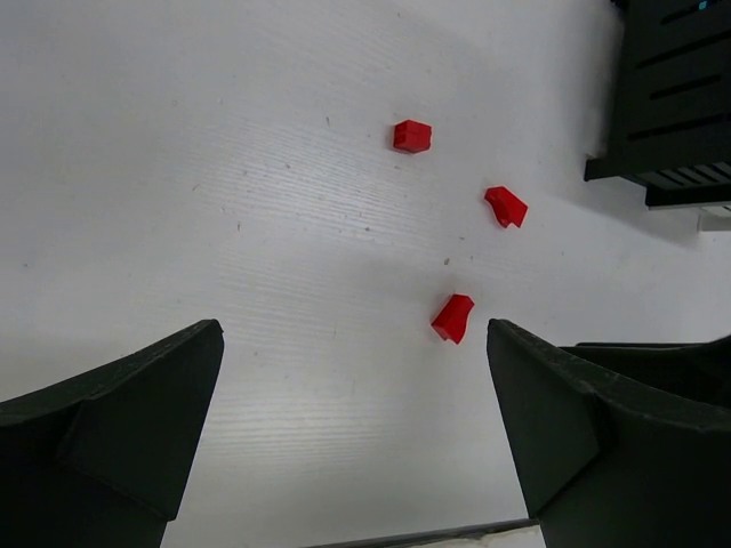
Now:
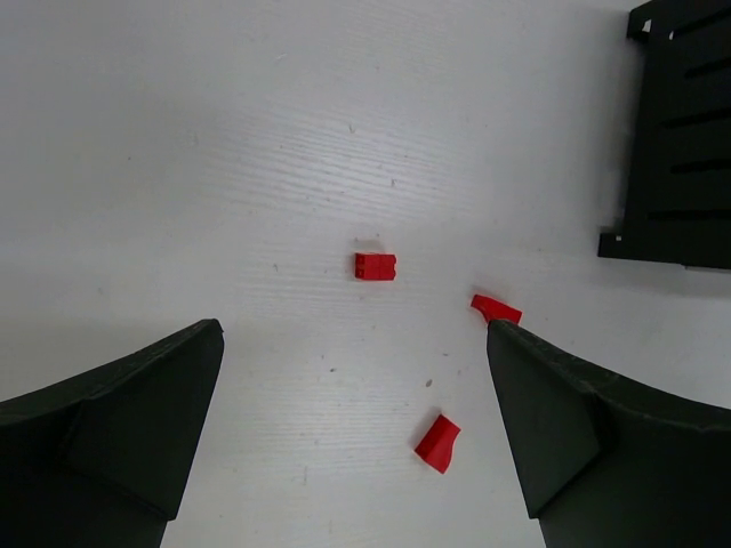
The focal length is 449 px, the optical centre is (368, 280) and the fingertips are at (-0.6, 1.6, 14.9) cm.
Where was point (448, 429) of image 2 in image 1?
[461, 305]
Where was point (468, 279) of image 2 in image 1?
[483, 174]
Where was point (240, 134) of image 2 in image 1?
out of view
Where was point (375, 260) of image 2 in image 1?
[414, 128]
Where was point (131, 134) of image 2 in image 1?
out of view
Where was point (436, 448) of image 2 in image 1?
[451, 322]
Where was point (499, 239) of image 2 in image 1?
[509, 144]
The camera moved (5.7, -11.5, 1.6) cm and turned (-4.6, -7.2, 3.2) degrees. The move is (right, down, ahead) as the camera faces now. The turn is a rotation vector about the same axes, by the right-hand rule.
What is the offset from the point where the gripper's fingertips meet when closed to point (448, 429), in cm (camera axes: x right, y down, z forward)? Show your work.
Match in image 1: (461, 305)
Lens distortion: small
Without the rotation = (461, 305) rotated by (4.6, 7.2, -3.2) degrees = (522, 262)
Shift in y = 262 - 429 = -167 px
Pixels from centre = 262 - 280 = -18 px
Depth = (focal length * move down - pixels from centre * move ahead) / shift = (449 * (-11.5) - (-18) * 1.6) / (-167) = (-5163.5 - (-28.8)) / (-167) = -5134.7 / (-167) = 30.7 cm
Right of the camera = (x - centre x) * depth / focal length = (448 - 368) * 30.7 / 449 = 5.5 cm
Down from the camera = (y - centre y) * depth / focal length = (429 - 280) * 30.7 / 449 = 10.2 cm
Offset = (right, down, depth) - fingertips = (5.5, 10.2, 30.7) - (-0.6, 1.6, 14.9) = (6.1, 8.6, 15.8) cm
Would closing now pinch that exact spot? no
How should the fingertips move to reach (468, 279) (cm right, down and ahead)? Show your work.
Match in image 1: (483, 174)
Lens distortion: small
Without the rotation = (483, 174) rotated by (4.6, 7.2, -3.2) degrees = (541, 121)
Shift in y = 121 - 279 = -158 px
Pixels from centre = 121 - 280 = -159 px
Depth = (focal length * move down - pixels from centre * move ahead) / shift = (449 * (-11.5) - (-159) * 1.6) / (-158) = (-5163.5 - (-254.4)) / (-158) = -4909.1 / (-158) = 31.1 cm
Right of the camera = (x - centre x) * depth / focal length = (468 - 368) * 31.1 / 449 = 6.9 cm
Down from the camera = (y - centre y) * depth / focal length = (279 - 280) * 31.1 / 449 = -0.1 cm
Offset = (right, down, depth) - fingertips = (6.9, -0.1, 31.1) - (-0.6, 1.6, 14.9) = (7.5, -1.7, 16.2) cm
Would closing now pinch that exact spot? no
